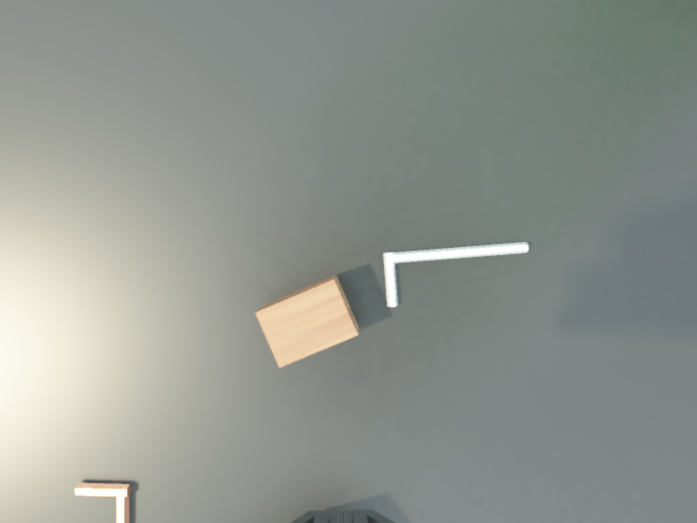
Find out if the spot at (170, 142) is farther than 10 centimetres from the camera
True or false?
True

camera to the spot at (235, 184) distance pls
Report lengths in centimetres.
Close to 24.5 centimetres.

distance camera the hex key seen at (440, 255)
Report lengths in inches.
It's about 9.5 inches away.

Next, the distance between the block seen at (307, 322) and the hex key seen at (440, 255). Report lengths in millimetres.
Approximately 57 millimetres.

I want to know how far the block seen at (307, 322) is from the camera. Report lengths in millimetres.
Approximately 229 millimetres.

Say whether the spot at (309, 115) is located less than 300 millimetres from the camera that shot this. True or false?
True

